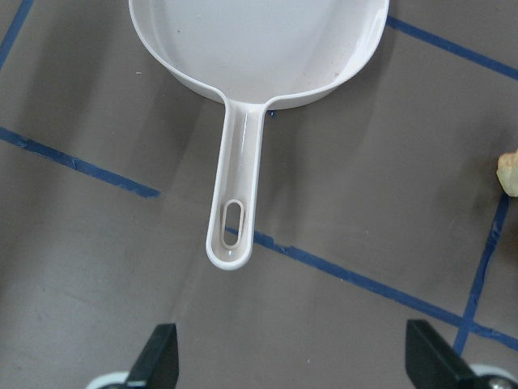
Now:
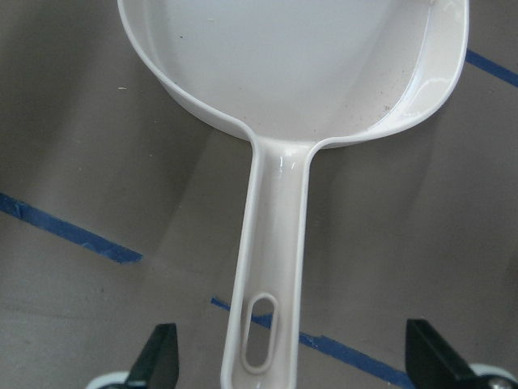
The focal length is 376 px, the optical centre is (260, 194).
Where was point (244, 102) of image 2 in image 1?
[227, 77]
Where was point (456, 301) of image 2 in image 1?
[394, 218]
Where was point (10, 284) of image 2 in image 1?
[72, 214]
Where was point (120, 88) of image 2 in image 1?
[136, 73]
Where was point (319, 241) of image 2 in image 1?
[287, 178]
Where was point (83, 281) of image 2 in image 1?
[121, 211]
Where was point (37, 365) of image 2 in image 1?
[93, 268]
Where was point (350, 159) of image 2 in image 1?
[310, 115]
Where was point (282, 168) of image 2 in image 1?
[246, 121]
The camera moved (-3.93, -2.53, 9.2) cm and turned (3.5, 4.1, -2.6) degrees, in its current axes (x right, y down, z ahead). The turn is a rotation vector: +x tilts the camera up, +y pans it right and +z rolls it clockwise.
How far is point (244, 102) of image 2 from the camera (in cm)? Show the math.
In image 1: (227, 77)
Lens distortion: small
Corrected for the turn = (227, 77) rotated by (-3.5, -4.1, 2.6) degrees = (205, 99)
Disparity in x = 205 − 244 = -39 px
Pixels from centre = 205 − 260 = -55 px
Depth = (focal length × move right − pixels from centre × move ahead) / disparity = (376 × (-3.93) − (-55) × 9.2) / (-39) = (-1477.68 − (-506)) / (-39) = -971.68 / (-39) = 24.9 cm
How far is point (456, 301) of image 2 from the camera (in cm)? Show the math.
In image 1: (394, 218)
Lens distortion: small
Corrected for the turn = (394, 218) rotated by (-3.5, -4.1, 2.6) degrees = (363, 246)
Disparity in x = 363 − 456 = -93 px
Pixels from centre = 363 − 260 = 103 px
Depth = (focal length × move right − pixels from centre × move ahead) / disparity = (376 × (-3.93) − 103 × 9.2) / (-93) = (-1477.68 − 947.6) / (-93) = -2425.28 / (-93) = 26.1 cm
